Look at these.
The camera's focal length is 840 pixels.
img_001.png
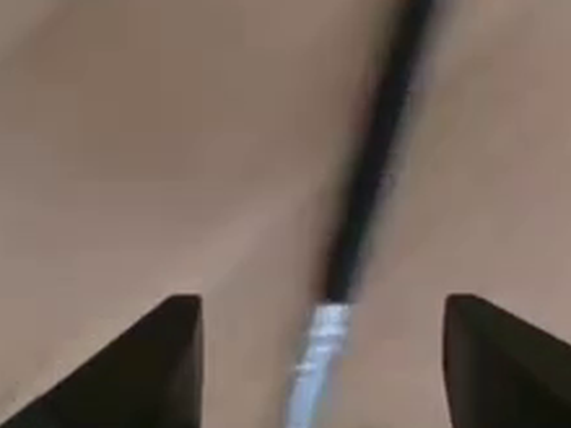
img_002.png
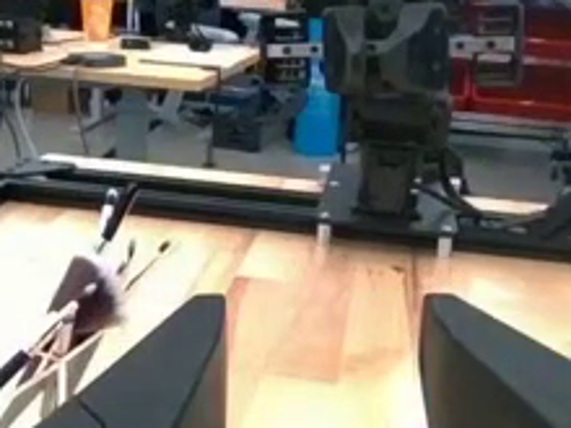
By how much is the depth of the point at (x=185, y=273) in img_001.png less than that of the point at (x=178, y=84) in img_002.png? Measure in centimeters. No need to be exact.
177 centimetres
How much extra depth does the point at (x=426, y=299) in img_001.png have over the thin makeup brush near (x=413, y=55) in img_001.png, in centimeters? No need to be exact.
2 centimetres
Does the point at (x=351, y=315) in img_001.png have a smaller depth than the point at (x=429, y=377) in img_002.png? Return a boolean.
false
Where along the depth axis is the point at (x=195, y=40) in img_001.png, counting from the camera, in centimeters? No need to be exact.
13 centimetres
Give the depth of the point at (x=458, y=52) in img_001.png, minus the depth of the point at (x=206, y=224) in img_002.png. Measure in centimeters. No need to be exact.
-65 centimetres
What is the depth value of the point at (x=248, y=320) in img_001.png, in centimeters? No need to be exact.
15 centimetres
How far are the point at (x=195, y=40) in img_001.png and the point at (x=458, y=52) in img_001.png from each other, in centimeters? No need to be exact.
4 centimetres
